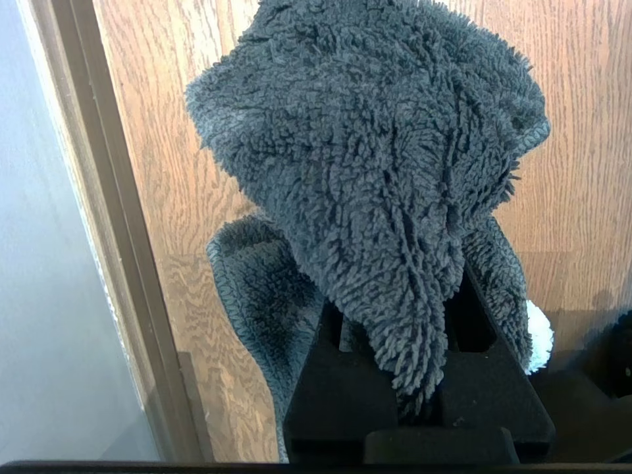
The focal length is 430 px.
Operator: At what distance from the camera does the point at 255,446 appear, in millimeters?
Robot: Roughly 660 mm
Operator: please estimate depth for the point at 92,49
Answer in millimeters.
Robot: Roughly 431 mm
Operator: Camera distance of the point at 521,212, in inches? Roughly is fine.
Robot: Roughly 19 in
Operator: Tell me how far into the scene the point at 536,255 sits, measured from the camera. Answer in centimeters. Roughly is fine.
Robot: Roughly 49 cm
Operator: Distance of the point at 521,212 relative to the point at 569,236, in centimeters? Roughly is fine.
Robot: Roughly 7 cm
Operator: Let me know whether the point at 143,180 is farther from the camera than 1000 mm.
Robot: No
